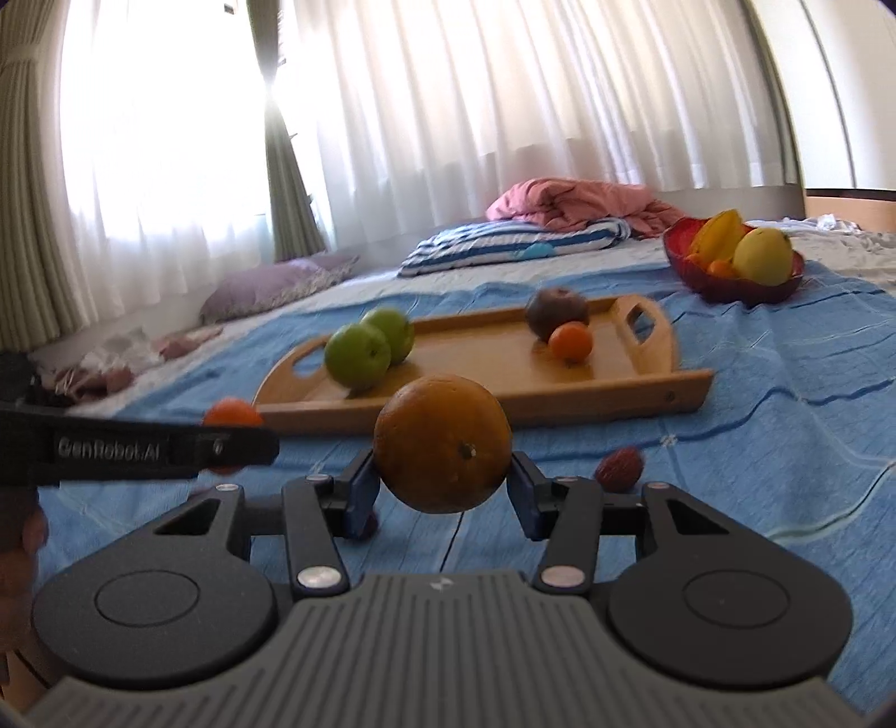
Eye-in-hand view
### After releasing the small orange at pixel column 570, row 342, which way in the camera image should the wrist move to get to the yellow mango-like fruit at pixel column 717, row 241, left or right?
Right.

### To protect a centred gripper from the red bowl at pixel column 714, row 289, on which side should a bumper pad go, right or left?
Right.

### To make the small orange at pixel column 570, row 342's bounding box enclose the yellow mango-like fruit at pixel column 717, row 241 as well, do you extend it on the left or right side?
Right.

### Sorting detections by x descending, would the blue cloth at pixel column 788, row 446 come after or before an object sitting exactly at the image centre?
Before.

